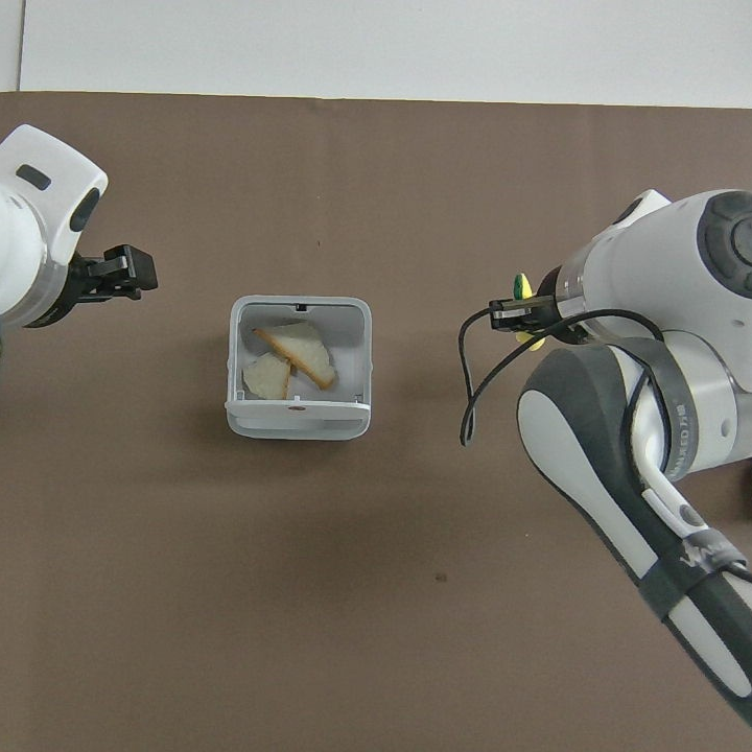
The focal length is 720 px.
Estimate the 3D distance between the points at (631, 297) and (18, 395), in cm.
69.3
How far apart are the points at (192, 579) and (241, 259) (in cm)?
39.3
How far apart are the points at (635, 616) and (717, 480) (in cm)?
19.0
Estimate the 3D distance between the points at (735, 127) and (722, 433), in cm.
66.7
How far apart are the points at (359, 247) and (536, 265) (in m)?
0.22
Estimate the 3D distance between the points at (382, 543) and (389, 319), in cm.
27.3
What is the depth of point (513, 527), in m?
0.86
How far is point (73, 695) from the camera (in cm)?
82.3
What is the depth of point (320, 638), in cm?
84.1
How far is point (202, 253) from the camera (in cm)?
89.9
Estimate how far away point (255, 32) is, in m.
0.94
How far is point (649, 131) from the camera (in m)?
0.93
